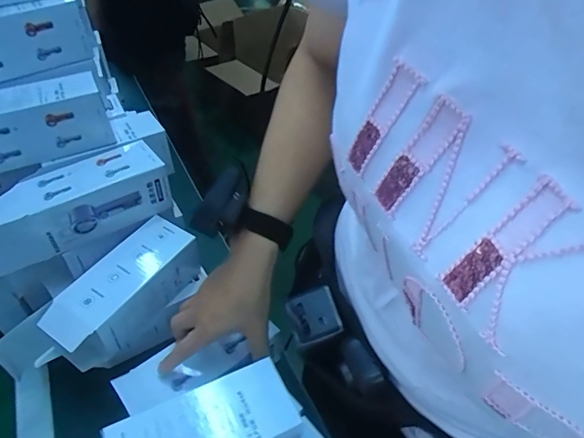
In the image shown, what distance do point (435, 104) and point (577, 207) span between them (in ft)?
0.208

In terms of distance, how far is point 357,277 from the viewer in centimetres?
32.5

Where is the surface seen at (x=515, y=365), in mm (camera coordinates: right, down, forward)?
(79, 52, 153)

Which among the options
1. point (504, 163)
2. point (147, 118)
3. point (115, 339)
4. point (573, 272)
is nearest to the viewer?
point (573, 272)

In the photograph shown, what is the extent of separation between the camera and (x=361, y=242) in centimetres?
31.3

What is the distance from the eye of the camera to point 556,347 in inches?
5.55

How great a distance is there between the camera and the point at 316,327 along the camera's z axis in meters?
0.381

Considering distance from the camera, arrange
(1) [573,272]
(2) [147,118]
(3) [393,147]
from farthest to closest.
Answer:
(2) [147,118], (3) [393,147], (1) [573,272]

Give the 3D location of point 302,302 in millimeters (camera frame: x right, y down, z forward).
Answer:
(9, 80, 397)

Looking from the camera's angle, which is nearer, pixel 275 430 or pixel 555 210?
pixel 555 210

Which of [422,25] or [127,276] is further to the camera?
[127,276]

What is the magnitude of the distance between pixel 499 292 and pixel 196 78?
1.936 meters

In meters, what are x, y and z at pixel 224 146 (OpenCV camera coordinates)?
(-0.319, -0.340, 1.949)

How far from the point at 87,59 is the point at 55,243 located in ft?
0.823

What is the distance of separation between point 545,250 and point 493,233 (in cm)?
1.9

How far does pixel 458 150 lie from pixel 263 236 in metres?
0.255

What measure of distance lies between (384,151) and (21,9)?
510mm

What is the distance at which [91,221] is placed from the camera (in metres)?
0.481

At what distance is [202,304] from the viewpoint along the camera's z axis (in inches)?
16.93

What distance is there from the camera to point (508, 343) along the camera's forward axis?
0.152 metres

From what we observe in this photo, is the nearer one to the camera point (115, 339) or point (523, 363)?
point (523, 363)

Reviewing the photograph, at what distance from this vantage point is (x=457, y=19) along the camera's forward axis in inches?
6.54

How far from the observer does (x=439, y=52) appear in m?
0.171
